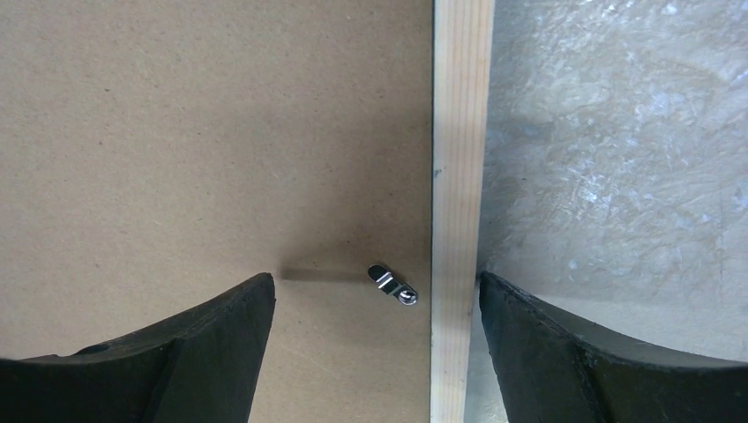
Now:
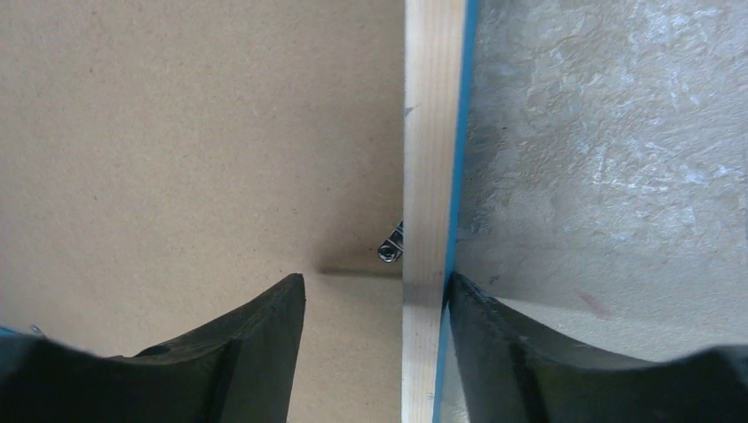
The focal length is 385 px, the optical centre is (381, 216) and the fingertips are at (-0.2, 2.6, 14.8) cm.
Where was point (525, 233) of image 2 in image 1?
[535, 270]
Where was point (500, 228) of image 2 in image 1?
[513, 266]
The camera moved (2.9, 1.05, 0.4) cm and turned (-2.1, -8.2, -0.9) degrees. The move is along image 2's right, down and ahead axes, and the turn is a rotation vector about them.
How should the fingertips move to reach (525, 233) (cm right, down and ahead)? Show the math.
In image 1: (535, 270)
Lens distortion: small
With the camera's turn undone = (535, 270) rotated by (2.1, 8.2, 0.9) degrees = (602, 262)
Shift in x = 602 - 525 = 77 px
Pixels from centre = 602 - 381 = 221 px
Depth = (focal length * move right - pixels from centre * move ahead) / shift = (385 * 2.9 - 221 * 0.4) / 77 = (1116.5 - 88.4) / 77 = 1028.1 / 77 = 13.4 cm
Right of the camera = (x - centre x) * depth / focal length = (525 - 381) * 13.4 / 385 = 5.0 cm
Down from the camera = (y - centre y) * depth / focal length = (233 - 216) * 13.4 / 385 = 0.6 cm
From the fingertips = (right, down, depth) - fingertips = (5.0, 0.6, 13.4) - (-0.2, 2.6, 14.8) = (5.2, -2.0, -1.4) cm
Would closing now pinch that exact spot? no
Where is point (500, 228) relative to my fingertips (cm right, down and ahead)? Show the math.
In image 1: (513, 266)
Lens distortion: small
With the camera's turn undone = (513, 266) rotated by (2.1, 8.2, 0.9) degrees = (577, 257)
Shift in x = 577 - 500 = 77 px
Pixels from centre = 577 - 381 = 196 px
Depth = (focal length * move right - pixels from centre * move ahead) / shift = (385 * 2.9 - 196 * 0.4) / 77 = (1116.5 - 78.4) / 77 = 1038.1 / 77 = 13.5 cm
Right of the camera = (x - centre x) * depth / focal length = (500 - 381) * 13.5 / 385 = 4.2 cm
Down from the camera = (y - centre y) * depth / focal length = (228 - 216) * 13.5 / 385 = 0.4 cm
From the fingertips = (right, down, depth) - fingertips = (4.2, 0.4, 13.5) - (-0.2, 2.6, 14.8) = (4.4, -2.2, -1.3) cm
Would closing now pinch that exact spot? no
